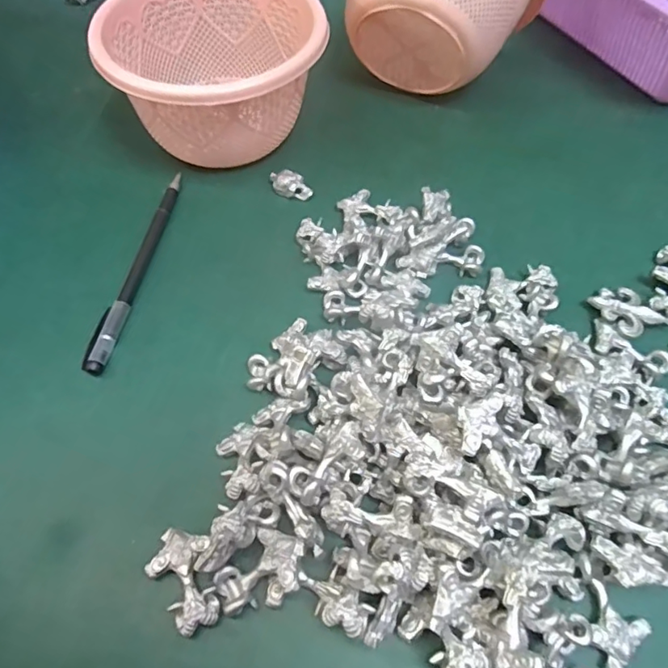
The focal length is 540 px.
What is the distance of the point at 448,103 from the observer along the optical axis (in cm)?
41.8

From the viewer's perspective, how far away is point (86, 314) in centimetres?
31.1

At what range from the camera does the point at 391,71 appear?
403 mm

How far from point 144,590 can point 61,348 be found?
0.457ft

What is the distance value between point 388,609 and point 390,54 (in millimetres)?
353

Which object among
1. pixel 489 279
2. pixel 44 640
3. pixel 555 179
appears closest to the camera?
pixel 44 640

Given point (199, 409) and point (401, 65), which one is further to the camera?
point (401, 65)

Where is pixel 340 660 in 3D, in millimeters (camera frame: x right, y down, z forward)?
(2, 135, 242)

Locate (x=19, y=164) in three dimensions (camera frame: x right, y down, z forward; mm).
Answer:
(-226, -122, 367)

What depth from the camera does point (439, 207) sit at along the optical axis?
341mm

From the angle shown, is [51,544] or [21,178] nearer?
[51,544]

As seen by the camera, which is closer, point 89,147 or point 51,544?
point 51,544

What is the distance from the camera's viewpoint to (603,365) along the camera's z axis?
0.974ft

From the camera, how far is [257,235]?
0.35 metres

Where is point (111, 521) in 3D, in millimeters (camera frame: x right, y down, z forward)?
(-106, 88, 262)

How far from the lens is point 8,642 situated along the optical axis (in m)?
0.23

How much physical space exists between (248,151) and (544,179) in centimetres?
20.8

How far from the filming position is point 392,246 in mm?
327

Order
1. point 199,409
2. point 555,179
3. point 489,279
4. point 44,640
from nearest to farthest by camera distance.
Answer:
point 44,640 → point 199,409 → point 489,279 → point 555,179

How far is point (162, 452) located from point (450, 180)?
0.851ft

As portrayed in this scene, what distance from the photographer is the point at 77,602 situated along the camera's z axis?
0.24 metres

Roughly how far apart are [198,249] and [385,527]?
201mm

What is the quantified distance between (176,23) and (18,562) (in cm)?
36.1
